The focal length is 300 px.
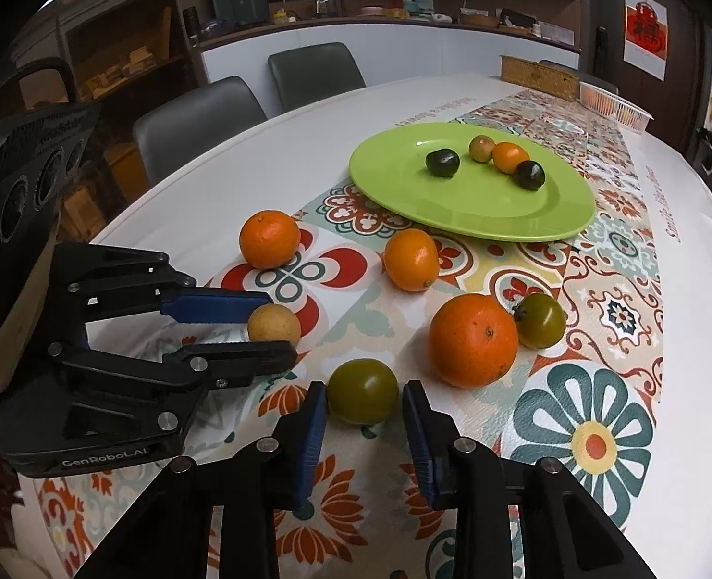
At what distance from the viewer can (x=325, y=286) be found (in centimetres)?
17.1

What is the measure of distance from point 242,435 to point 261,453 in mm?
59

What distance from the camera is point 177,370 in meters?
0.090

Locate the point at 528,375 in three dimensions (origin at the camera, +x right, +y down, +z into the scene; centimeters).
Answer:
(8.2, 4.0, 12.0)

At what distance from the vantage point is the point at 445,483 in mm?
62

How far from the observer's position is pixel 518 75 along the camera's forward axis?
63.9 centimetres

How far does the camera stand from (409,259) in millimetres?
146

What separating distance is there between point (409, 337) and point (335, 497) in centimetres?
8.3

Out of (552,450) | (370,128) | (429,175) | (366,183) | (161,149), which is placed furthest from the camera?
(161,149)

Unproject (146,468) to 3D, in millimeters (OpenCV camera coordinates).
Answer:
(-113, 91, 106)

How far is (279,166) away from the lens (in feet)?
0.990

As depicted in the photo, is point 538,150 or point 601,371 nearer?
point 601,371

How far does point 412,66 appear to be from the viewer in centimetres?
127.3

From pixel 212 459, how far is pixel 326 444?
57 mm

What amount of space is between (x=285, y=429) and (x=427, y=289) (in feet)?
0.356

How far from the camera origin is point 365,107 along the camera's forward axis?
17.29 inches

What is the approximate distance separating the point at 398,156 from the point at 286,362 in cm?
21.7

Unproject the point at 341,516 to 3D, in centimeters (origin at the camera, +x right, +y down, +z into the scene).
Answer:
(-0.6, 8.8, 9.1)

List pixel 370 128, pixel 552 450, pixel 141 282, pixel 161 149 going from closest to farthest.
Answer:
1. pixel 552 450
2. pixel 141 282
3. pixel 370 128
4. pixel 161 149

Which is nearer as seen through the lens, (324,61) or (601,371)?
(601,371)

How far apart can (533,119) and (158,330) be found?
588 mm

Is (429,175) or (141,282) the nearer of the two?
(141,282)

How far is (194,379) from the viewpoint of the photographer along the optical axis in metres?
0.090
